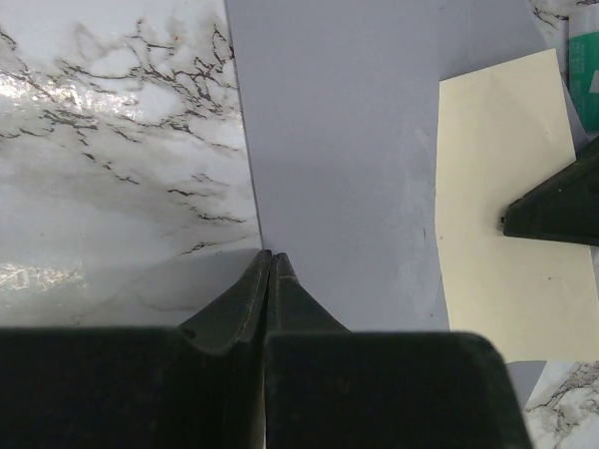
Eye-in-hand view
fingers to the grey envelope forward along the approach axis - 66 millimetres
the grey envelope left/right from fingers - right: 28 millimetres
